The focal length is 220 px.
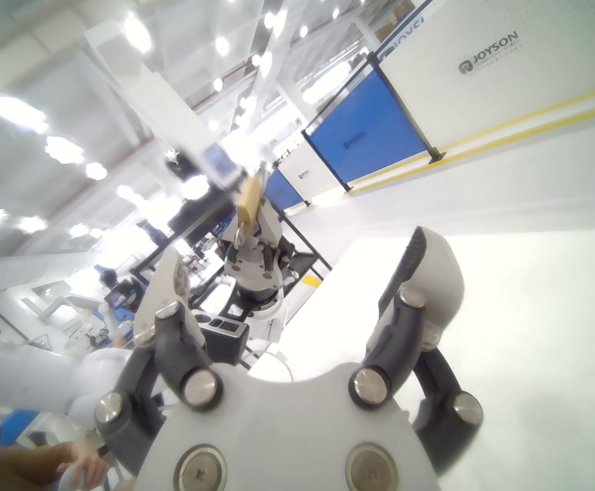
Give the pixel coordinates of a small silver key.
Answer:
(239, 236)

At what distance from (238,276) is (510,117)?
2.478 metres

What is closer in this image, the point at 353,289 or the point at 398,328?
the point at 398,328

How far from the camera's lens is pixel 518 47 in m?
1.271

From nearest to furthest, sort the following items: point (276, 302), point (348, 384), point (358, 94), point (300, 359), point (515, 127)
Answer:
point (348, 384), point (276, 302), point (300, 359), point (515, 127), point (358, 94)

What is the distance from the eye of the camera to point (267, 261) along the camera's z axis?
0.255m

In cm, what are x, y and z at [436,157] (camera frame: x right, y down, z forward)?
(146.6, -81.1, 219.3)

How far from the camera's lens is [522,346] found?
247mm

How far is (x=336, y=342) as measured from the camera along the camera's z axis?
0.490 metres

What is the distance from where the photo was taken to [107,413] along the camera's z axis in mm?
67

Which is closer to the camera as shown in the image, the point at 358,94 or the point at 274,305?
the point at 274,305

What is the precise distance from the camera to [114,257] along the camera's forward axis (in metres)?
6.336

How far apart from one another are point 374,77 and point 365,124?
55.0cm

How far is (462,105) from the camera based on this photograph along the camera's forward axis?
1.824 meters

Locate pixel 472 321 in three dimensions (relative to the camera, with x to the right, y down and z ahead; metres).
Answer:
(0.266, 0.123, 0.315)

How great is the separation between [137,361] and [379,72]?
2.702 meters

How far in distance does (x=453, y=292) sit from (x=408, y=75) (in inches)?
100.25

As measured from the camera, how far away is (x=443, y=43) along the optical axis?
5.253 feet
